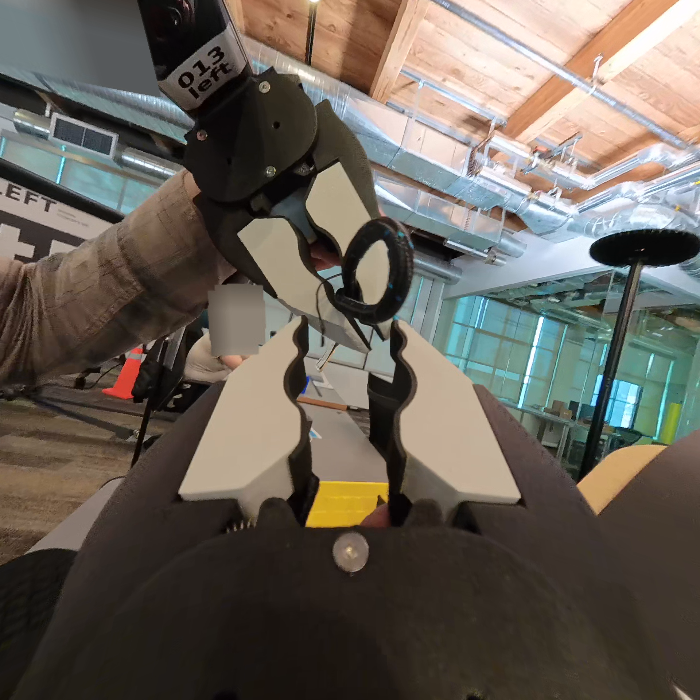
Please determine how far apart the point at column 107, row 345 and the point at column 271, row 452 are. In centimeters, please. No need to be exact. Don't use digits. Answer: twenty-eight centimetres
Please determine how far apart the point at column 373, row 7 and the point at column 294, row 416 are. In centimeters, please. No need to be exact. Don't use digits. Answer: three hundred sixteen centimetres
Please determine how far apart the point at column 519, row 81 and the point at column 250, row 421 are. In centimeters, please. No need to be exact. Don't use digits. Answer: three hundred thirty-nine centimetres
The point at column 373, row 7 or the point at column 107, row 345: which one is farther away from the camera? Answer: the point at column 373, row 7
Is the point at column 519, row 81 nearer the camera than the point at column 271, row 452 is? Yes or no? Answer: no
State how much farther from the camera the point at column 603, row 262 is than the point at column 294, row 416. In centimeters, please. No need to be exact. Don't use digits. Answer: one hundred fifty-seven centimetres
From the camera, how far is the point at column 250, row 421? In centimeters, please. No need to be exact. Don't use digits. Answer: eight centimetres
